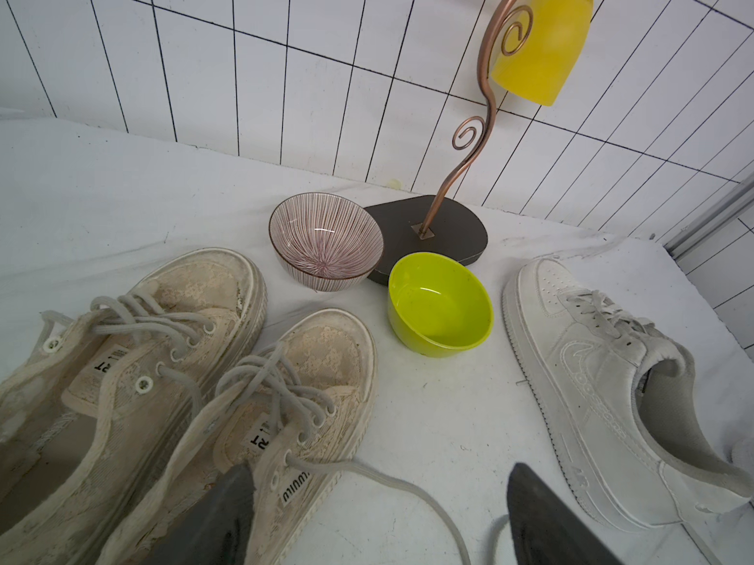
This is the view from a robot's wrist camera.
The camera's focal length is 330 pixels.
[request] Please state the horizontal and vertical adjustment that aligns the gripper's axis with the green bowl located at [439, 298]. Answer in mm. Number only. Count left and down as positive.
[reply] -80, 89
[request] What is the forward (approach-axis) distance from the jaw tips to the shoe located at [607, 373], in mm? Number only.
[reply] 159
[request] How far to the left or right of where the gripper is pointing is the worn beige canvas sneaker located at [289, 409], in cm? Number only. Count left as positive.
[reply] 4.8
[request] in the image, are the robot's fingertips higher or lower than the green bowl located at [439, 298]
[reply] lower
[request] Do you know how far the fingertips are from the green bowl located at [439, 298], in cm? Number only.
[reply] 29.8
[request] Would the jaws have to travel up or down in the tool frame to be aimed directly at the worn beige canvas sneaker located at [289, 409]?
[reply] down
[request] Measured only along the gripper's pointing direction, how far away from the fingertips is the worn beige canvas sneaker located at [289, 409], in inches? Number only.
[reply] 3.3
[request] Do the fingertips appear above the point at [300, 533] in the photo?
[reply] yes
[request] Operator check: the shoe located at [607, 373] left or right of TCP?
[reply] right
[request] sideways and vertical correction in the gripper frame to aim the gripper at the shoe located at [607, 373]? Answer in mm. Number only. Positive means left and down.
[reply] -204, 97
